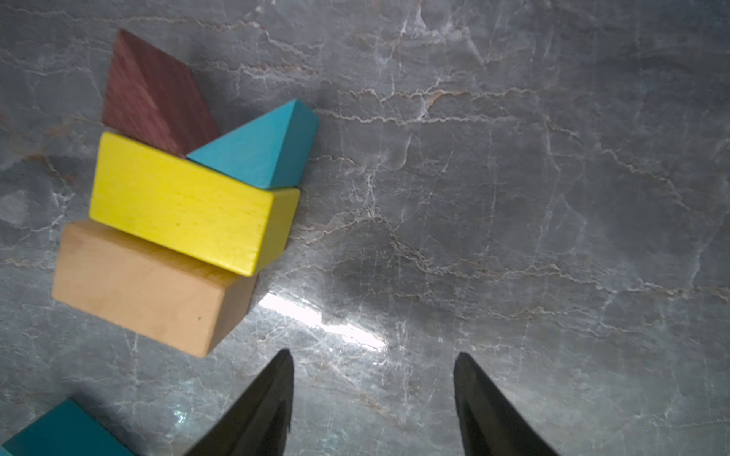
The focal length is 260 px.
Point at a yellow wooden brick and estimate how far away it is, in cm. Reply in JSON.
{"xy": [158, 197], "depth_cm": 8.6}
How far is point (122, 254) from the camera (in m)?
0.090
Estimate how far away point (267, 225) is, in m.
0.087
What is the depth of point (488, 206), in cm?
11.2
